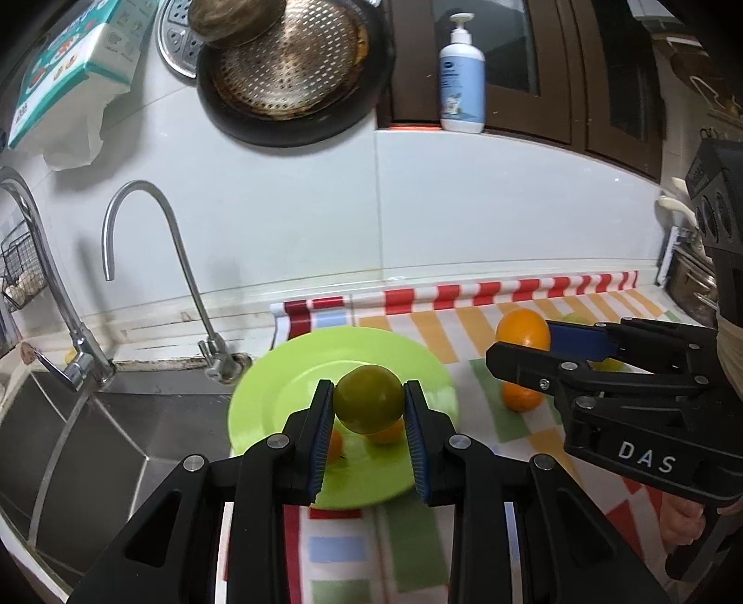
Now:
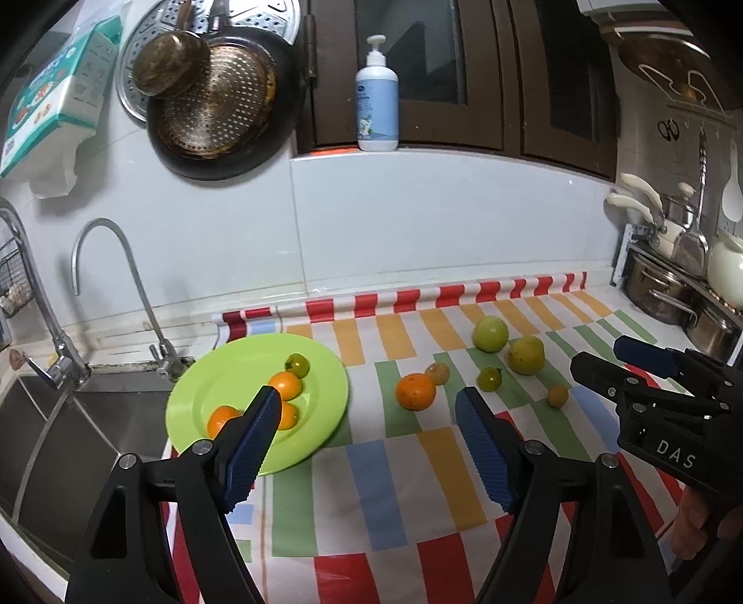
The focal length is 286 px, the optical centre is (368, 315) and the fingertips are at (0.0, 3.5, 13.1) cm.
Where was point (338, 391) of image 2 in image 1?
[446, 393]
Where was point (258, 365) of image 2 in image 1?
[345, 363]
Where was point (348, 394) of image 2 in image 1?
[454, 395]
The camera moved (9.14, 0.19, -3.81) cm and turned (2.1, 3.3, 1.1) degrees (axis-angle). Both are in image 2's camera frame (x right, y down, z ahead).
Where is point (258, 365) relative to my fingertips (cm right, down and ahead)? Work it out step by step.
Same point in image 1: (345, 363)
Lens distortion: too large to triangulate
Estimated depth ~ 35.0 cm
Right of the camera ~ -14.3 cm
Down from the camera ~ 6.4 cm
From the fingertips = (right, down, depth) - fingertips = (-14.3, 6.4, 35.0) - (0.0, 3.5, 13.1) = (-14.3, 2.9, 21.9) cm
Would the fingertips close on that exact spot? no
